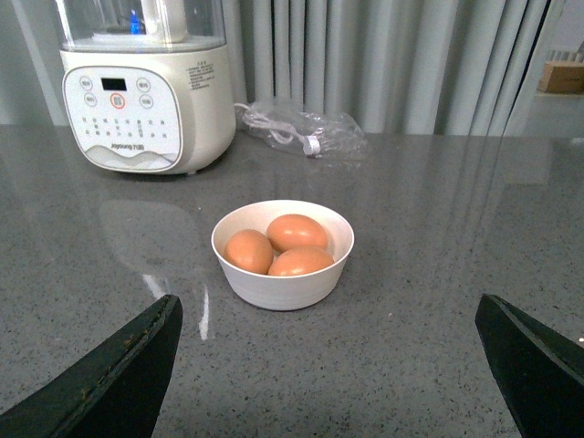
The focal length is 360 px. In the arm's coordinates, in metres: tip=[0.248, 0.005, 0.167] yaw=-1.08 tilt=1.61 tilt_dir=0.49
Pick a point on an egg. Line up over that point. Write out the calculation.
Egg: at (301, 260)
Spot straight below the gripper: below the picture
Error right in the picture ≈ -0.003 m
Error up in the picture ≈ 0.156 m
Picture right, in the arm's axes = (cos(yaw), sin(yaw)) = (cos(-1.08), sin(-1.08)) = (0.471, -0.882)
Picture up, in the arm's axes = (-sin(yaw), cos(yaw)) = (0.882, 0.471)
Move = error right * picture right + error up * picture up = -0.003 * (0.471, -0.882) + 0.156 * (0.882, 0.471) = (0.136, 0.076) m
Goal = tip + move = (0.248, 0.005) + (0.136, 0.076) = (0.384, 0.081) m
Length of the move = sqrt(0.136^2 + 0.076^2) = 0.156 m
Lined up to begin with (within 0.02 m)? 0.156 >= 0.02, so no
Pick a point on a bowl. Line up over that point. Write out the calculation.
Bowl: at (268, 292)
Spot straight below the gripper: below the picture
Error right in the picture ≈ -0.028 m
Error up in the picture ≈ 0.136 m
Picture right, in the arm's axes = (cos(yaw), sin(yaw)) = (cos(-1.08), sin(-1.08)) = (0.471, -0.882)
Picture up, in the arm's axes = (-sin(yaw), cos(yaw)) = (0.882, 0.471)
Move = error right * picture right + error up * picture up = -0.028 * (0.471, -0.882) + 0.136 * (0.882, 0.471) = (0.107, 0.089) m
Goal = tip + move = (0.248, 0.005) + (0.107, 0.089) = (0.355, 0.094) m
Length of the move = sqrt(0.107^2 + 0.089^2) = 0.139 m
Lined up to begin with (within 0.02 m)? 0.139 >= 0.02, so no
